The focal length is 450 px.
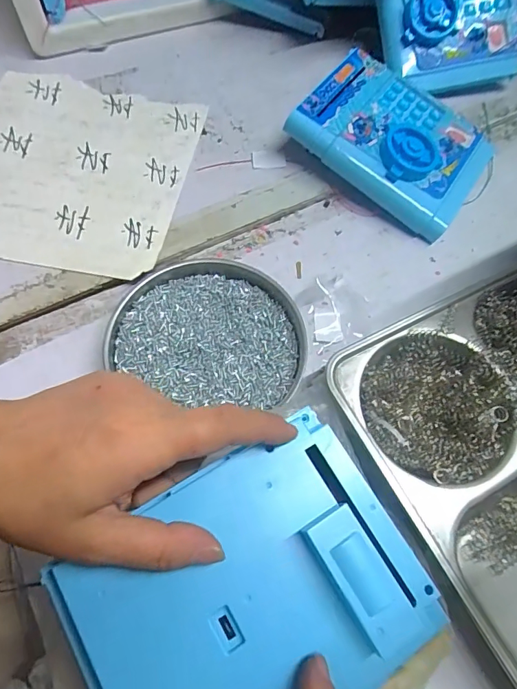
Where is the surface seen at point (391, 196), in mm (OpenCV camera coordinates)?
(113, -125, 377)

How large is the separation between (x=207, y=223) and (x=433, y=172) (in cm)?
19.5

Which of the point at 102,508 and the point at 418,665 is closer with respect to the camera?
the point at 102,508

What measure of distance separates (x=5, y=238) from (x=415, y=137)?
0.346 m

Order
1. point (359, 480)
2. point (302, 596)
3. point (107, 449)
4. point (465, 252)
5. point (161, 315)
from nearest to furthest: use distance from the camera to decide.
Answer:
point (107, 449) → point (302, 596) → point (359, 480) → point (161, 315) → point (465, 252)

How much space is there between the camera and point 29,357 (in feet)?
1.075

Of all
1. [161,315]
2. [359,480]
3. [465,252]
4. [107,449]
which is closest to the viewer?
[107,449]

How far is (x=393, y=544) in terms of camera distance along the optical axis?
22.3cm

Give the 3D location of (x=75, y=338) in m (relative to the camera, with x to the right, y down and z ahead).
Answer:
(-0.137, -0.004, 0.335)

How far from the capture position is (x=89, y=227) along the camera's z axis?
0.369m

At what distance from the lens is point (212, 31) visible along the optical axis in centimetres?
50.3

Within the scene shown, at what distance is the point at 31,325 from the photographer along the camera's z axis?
334 millimetres

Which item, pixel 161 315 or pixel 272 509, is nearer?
pixel 272 509

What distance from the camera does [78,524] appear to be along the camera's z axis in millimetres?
184

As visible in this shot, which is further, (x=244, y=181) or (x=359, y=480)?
(x=244, y=181)

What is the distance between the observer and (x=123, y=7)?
47.5 cm

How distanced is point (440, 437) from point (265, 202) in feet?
0.788

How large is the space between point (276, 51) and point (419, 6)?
14.9 cm

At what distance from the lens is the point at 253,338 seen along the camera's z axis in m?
0.329

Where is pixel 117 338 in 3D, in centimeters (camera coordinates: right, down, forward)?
(-9.9, -0.4, 31.5)

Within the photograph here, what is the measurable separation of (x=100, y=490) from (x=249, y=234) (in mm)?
258

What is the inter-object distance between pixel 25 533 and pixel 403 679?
0.192m

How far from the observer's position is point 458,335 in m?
0.302
